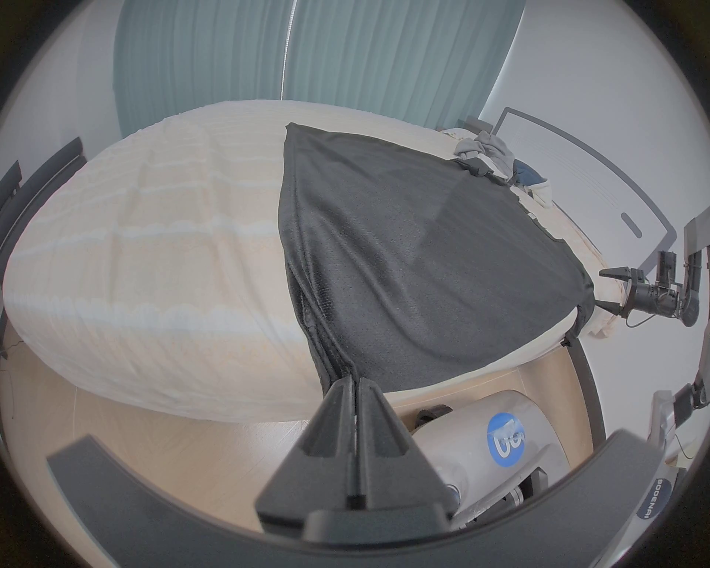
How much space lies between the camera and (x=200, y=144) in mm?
219

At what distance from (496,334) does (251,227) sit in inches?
8.28

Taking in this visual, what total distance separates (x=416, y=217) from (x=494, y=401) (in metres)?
0.337

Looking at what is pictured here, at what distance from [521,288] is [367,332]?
0.610 ft

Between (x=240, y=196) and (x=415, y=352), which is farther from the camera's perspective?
(x=240, y=196)

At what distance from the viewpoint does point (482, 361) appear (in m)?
0.121

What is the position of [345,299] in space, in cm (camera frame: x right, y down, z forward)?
(-0.5, 0.9, 11.4)

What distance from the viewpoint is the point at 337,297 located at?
113 mm

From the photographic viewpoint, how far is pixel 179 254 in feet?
0.345

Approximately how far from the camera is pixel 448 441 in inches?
8.22

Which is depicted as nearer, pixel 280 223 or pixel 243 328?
pixel 243 328

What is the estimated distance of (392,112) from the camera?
122.6 cm

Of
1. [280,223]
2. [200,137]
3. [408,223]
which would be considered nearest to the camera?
[280,223]

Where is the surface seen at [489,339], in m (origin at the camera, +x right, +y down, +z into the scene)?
(0.106, 0.043, 0.128)

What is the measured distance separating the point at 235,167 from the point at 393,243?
0.207 m

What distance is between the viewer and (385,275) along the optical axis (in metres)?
0.128

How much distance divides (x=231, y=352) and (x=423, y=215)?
19.9 centimetres

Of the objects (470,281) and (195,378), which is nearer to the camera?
(195,378)

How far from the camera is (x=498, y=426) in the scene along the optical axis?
0.721 feet

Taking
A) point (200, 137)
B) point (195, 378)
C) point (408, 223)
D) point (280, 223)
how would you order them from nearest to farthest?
1. point (195, 378)
2. point (280, 223)
3. point (408, 223)
4. point (200, 137)

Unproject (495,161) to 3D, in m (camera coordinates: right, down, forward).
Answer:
(0.452, -0.392, 0.461)

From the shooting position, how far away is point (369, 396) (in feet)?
0.246

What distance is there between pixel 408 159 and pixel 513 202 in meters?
0.294
